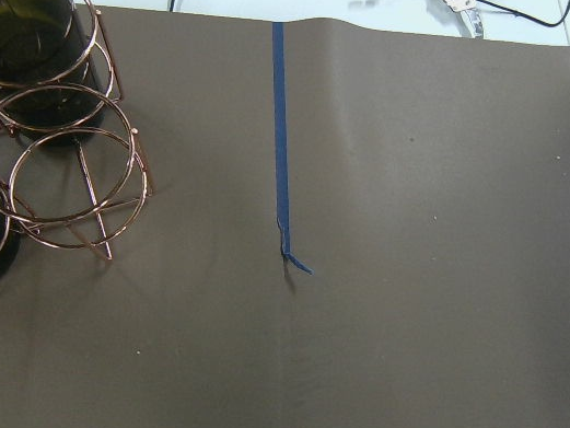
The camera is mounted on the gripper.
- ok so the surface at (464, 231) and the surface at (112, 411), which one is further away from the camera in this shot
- The surface at (464, 231).
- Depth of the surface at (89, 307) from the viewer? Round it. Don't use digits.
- Thirty-seven centimetres.
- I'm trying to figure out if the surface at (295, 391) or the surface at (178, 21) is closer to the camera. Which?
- The surface at (295, 391).
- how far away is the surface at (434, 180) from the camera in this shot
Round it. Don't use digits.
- Forty-five centimetres.
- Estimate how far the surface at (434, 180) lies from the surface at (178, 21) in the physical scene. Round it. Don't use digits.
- Twenty-seven centimetres.
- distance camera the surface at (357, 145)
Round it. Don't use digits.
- Forty-five centimetres.
